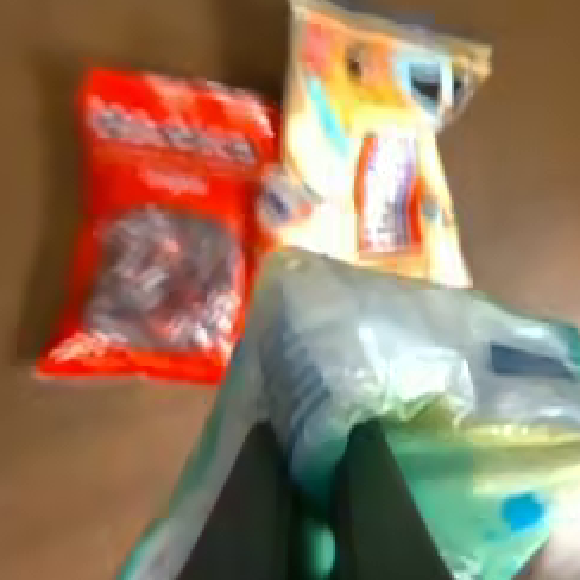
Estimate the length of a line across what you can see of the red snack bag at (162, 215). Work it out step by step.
Real size ~ 16.5 cm
Edges: (137, 374), (185, 78)
Size in the image = sqrt((185 - 137)**2 + (374 - 78)**2) = 300 px
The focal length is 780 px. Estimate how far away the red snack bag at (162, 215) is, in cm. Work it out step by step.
Depth = focal length * real size / size in the image = 780 * 16.5 / 300 = 42.9 cm
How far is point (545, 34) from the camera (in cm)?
58.6
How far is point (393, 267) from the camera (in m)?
0.461
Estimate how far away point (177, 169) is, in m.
0.416
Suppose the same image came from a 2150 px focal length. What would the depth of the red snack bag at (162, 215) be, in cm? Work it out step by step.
Depth = focal length * real size / size in the image = 2150 * 16.5 / 300 = 118.2 cm
